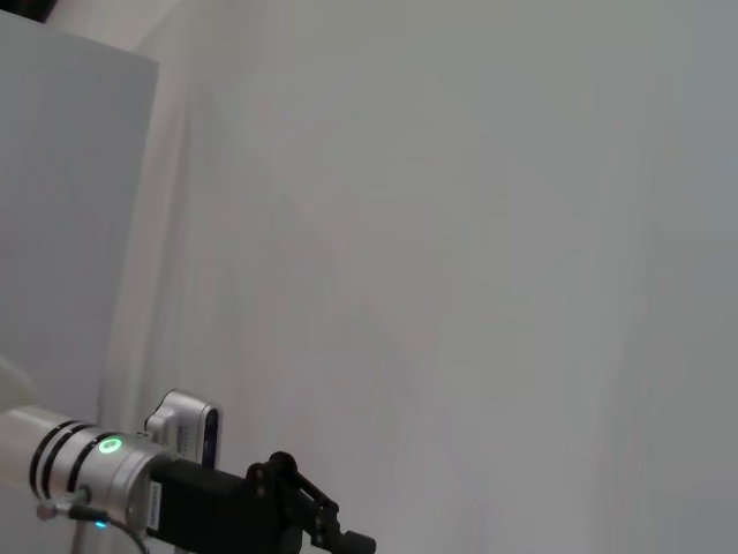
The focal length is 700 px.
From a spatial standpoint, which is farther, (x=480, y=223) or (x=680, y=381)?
(x=480, y=223)

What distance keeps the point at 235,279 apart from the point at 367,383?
40.4 centimetres

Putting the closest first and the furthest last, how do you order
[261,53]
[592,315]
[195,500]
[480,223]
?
[195,500] → [592,315] → [480,223] → [261,53]

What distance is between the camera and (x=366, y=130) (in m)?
0.920

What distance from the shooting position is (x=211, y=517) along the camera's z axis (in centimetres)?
50.8

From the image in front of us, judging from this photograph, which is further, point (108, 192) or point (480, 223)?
point (108, 192)

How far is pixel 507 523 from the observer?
650 mm

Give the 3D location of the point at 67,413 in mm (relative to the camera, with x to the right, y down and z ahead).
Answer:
(-589, 257, 1342)

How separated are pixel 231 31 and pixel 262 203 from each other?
407 mm

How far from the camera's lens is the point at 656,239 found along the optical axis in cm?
57.6

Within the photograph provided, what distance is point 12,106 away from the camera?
1310mm

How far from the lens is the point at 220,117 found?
130.3cm

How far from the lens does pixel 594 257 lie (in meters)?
0.620

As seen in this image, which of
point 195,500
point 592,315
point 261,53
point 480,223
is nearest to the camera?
point 195,500

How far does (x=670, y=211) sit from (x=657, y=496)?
224mm

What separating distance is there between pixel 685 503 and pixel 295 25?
89.7 centimetres

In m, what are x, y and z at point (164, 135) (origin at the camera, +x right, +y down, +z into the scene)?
(-0.462, -0.311, 1.529)

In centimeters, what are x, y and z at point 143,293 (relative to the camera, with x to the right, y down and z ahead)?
(-49.5, 3.2, 148.9)

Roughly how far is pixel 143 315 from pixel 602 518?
1125 millimetres

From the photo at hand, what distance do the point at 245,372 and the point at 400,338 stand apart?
37.2cm

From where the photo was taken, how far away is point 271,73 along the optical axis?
1.163 metres

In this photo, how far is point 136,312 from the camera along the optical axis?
1503 millimetres
